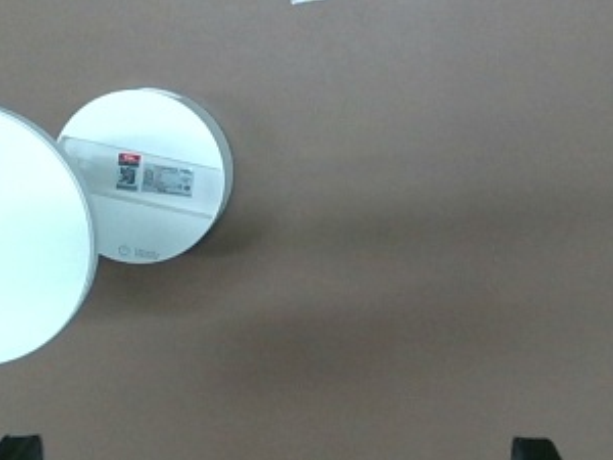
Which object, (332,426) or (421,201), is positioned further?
(332,426)

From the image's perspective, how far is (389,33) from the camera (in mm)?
531

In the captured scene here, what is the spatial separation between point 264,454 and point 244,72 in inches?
11.01

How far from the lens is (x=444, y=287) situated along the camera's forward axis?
56.7 centimetres

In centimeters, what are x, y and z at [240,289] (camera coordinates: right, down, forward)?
(-4.7, 4.1, 57.5)

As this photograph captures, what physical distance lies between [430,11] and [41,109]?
0.28m

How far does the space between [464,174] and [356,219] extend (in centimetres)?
8.2

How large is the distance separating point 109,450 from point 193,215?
0.20m

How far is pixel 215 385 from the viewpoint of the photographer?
0.59m

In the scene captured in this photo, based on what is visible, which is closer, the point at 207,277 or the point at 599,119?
the point at 599,119

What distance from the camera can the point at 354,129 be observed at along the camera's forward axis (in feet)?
1.79

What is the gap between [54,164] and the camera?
1.088 ft

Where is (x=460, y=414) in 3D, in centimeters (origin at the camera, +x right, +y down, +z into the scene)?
(11.2, 13.2, 58.6)

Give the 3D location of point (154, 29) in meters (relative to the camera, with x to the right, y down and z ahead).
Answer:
(-0.105, -0.138, 0.538)

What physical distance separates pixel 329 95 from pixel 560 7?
168 millimetres

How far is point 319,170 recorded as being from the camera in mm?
554

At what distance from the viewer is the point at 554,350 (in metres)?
0.57

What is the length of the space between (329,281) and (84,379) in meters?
0.20

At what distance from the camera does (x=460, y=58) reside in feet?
1.75

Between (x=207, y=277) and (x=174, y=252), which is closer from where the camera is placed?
(x=174, y=252)

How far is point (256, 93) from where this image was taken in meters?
0.54
